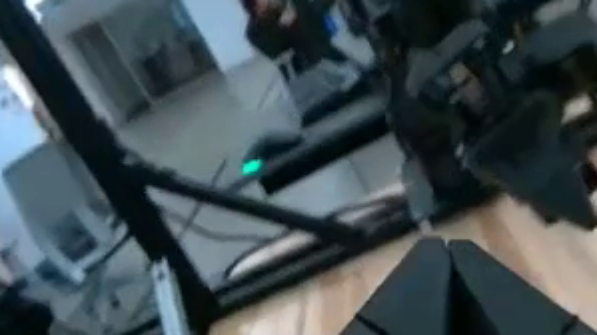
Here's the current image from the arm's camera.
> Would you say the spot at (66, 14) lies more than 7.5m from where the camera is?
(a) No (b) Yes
(a) No
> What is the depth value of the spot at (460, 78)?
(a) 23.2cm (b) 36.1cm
(b) 36.1cm
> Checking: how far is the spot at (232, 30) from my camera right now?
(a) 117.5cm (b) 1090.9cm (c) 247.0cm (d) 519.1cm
(d) 519.1cm
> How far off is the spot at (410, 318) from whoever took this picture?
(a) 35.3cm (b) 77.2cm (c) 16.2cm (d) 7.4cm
(d) 7.4cm
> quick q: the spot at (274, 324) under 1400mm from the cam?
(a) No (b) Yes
(b) Yes
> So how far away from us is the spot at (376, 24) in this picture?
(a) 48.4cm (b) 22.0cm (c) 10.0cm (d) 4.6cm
(a) 48.4cm
